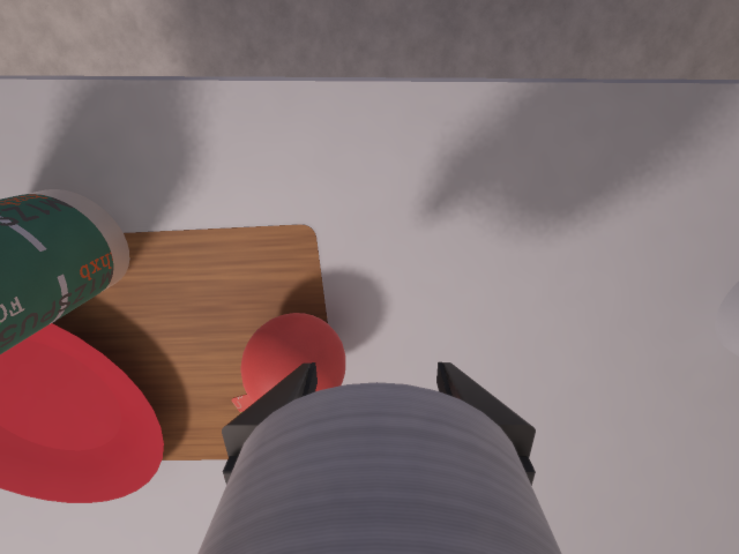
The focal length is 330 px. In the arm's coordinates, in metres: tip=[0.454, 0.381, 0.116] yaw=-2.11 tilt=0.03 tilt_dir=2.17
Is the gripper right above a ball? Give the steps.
Ball: at (290, 351)
Going straight down, the gripper lands at: (377, 280)
Gap right in the picture ≈ -0.050 m
Gap up in the picture ≈ -0.018 m
Picture right, in the arm's axes = (cos(yaw), sin(yaw)) = (cos(-2.11), sin(-2.11)) = (-0.513, -0.858)
Picture up, in the arm's axes = (-sin(yaw), cos(yaw)) = (0.858, -0.513)
Move = gap right × picture right + gap up × picture up = -0.050 × (-0.513, -0.858) + (-0.018) × (0.858, -0.513) = (0.010, 0.052) m
New position = tip + move = (0.454, 0.381) + (0.010, 0.052) = (0.464, 0.433) m
Length of the move = √(0.010² + 0.052²) = 0.053 m
Lined up (within 0.02 m)? 0.053 ≥ 0.02, so no
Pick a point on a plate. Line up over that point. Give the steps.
Plate: at (73, 423)
Going straight down, the gripper lands at: (377, 280)
Gap right in the picture ≈ -0.269 m
Gap up in the picture ≈ -0.135 m
Picture right, in the arm's axes = (cos(yaw), sin(yaw)) = (cos(-2.11), sin(-2.11)) = (-0.513, -0.858)
Picture up, in the arm's axes = (-sin(yaw), cos(yaw)) = (0.858, -0.513)
Move = gap right × picture right + gap up × picture up = -0.269 × (-0.513, -0.858) + (-0.135) × (0.858, -0.513) = (0.022, 0.300) m
New position = tip + move = (0.454, 0.381) + (0.022, 0.300) = (0.476, 0.681) m
Length of the move = √(0.022² + 0.300²) = 0.301 m
Lined up before moving (within 0.02 m)? 0.301 ≥ 0.02, so no
